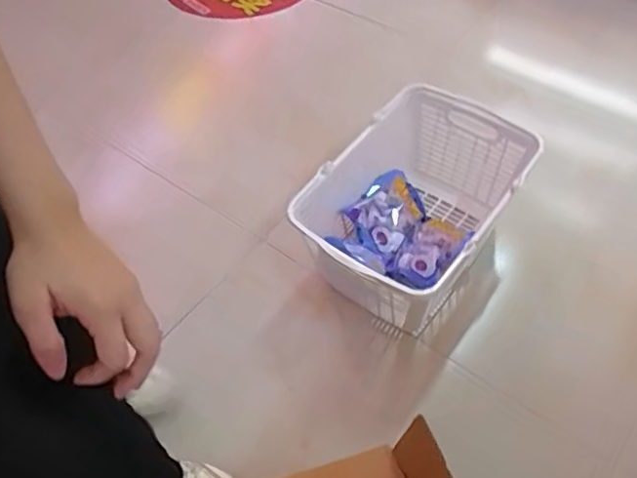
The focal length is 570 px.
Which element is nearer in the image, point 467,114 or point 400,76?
point 467,114

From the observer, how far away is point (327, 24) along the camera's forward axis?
5.609 ft

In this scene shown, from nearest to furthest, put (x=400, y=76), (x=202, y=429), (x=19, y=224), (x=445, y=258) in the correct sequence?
1. (x=19, y=224)
2. (x=202, y=429)
3. (x=445, y=258)
4. (x=400, y=76)

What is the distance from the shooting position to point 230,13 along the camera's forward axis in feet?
5.525

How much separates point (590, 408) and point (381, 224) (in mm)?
490

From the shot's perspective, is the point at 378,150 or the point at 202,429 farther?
the point at 378,150

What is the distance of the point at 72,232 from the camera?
407 mm

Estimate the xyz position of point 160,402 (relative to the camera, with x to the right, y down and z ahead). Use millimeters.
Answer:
(-266, 276, 966)

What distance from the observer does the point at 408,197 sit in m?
1.164

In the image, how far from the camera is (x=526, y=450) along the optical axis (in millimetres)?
942

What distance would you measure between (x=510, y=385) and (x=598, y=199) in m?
1.140

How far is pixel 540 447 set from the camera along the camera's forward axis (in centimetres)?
93.8

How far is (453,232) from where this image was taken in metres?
1.103

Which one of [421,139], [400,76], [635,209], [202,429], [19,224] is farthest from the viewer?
[635,209]

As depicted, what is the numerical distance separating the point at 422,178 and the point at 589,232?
0.995 m

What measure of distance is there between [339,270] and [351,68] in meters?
0.737

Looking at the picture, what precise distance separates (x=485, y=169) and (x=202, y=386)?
27.03 inches

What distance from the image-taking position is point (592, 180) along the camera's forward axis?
6.265ft

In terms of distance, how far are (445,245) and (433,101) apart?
292 mm

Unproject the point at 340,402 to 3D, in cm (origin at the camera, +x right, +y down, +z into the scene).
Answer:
(4.0, 29.2, 101.8)

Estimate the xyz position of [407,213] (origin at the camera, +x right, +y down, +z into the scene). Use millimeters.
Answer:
(179, -52, 1147)

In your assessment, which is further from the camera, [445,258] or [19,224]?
[445,258]

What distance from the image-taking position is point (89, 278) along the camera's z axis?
1.300 feet
